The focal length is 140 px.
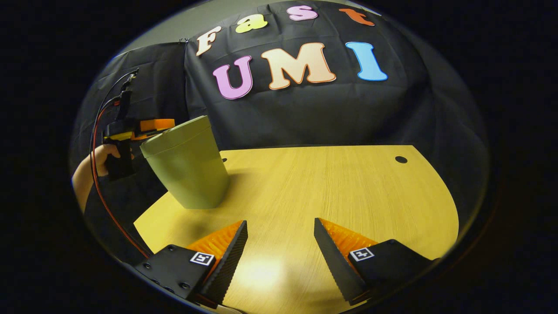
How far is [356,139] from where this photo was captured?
0.60 meters

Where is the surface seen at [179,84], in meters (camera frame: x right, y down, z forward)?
(-0.796, -0.817, 0.777)

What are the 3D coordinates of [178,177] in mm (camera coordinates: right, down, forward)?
(-248, 20, 305)

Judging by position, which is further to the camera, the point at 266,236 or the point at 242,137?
the point at 242,137

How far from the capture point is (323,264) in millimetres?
186

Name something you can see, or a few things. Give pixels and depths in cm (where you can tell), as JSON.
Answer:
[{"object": "garbage bin", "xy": [187, 168], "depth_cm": 29.8}, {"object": "red cable", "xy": [104, 203]}]

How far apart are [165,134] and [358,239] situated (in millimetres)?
380

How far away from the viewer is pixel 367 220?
9.41 inches

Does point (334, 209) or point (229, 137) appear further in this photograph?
point (229, 137)

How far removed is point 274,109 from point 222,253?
0.73m

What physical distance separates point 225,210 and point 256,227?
119 mm

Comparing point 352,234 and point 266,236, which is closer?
point 352,234

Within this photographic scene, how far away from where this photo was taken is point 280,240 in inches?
10.03

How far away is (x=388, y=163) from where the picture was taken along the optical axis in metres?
0.38

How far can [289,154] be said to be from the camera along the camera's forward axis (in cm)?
58.3

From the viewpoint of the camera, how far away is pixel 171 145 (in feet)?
0.85

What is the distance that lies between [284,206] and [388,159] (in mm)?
408

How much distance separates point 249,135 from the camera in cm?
81.8
